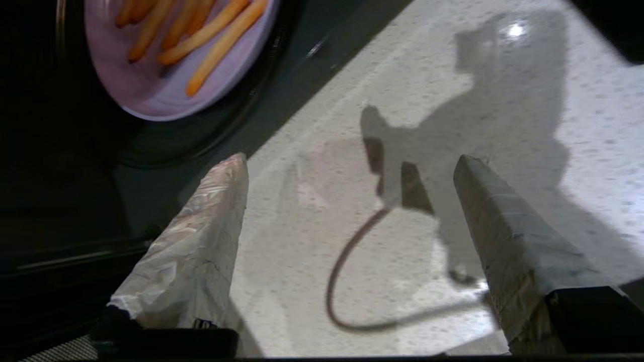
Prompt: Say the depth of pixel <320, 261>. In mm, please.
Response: The camera is 291 millimeters from pixel <320, 261>.

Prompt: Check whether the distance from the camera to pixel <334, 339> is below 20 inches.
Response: yes

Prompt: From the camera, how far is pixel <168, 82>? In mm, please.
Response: 267 millimeters from the camera.

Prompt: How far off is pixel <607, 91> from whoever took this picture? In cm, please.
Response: It's roughly 19.2 centimeters from the lens.

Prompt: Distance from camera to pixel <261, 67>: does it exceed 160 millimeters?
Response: yes

